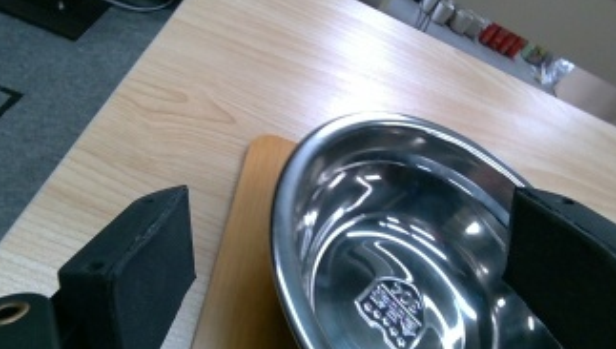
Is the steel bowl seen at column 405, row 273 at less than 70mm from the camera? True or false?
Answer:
False.
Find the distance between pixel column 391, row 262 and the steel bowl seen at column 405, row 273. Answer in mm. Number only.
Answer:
8
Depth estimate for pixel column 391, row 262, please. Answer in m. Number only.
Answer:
0.182
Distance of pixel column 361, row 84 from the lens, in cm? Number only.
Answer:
27.8
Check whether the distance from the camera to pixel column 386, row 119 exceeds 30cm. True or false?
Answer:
False.
